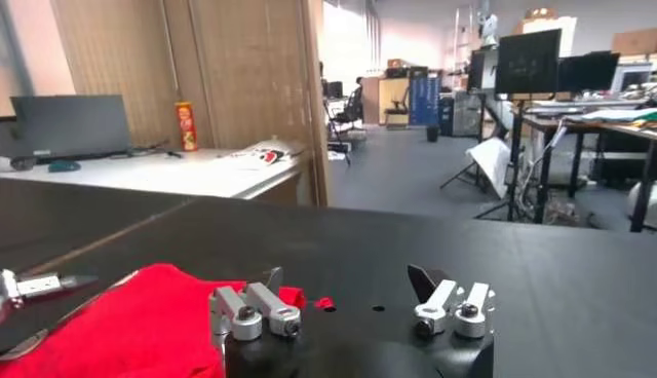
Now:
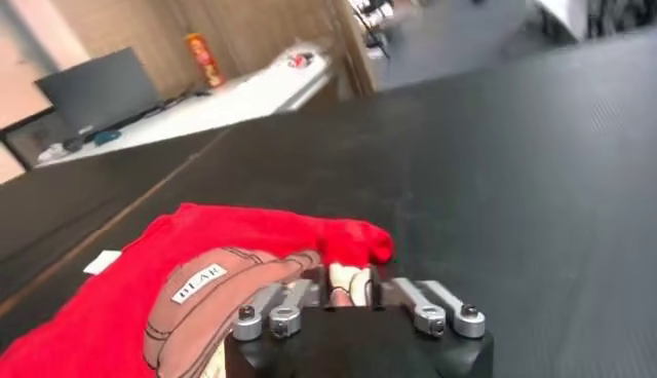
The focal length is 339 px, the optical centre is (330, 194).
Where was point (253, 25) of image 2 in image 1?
[239, 111]
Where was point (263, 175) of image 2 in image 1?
[218, 252]
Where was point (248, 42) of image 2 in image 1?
[231, 123]
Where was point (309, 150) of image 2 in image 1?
[262, 242]
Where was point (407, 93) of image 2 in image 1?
[349, 217]
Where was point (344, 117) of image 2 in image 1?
[297, 222]
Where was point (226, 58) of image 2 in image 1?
[206, 129]
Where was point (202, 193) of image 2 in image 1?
[158, 254]
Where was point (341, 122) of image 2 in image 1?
[293, 225]
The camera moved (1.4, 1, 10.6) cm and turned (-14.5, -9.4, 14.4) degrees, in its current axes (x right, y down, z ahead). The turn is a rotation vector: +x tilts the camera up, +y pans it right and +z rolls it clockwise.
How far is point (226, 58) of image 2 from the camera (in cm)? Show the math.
In image 1: (206, 129)
Lens distortion: small
Without the rotation = (206, 129) rotated by (14.5, 9.4, -14.4) degrees = (236, 68)
Shift in x = 236 − 226 = 10 px
Pixels from centre = 236 − 330 = -94 px
Depth = (focal length × move right − pixels from centre × move ahead) ÷ shift = (339 × 1.4 − (-94) × 10.6) ÷ 10 = (474.6 − (-996.4)) ÷ 10 = 1471 ÷ 10 = 147.1 cm
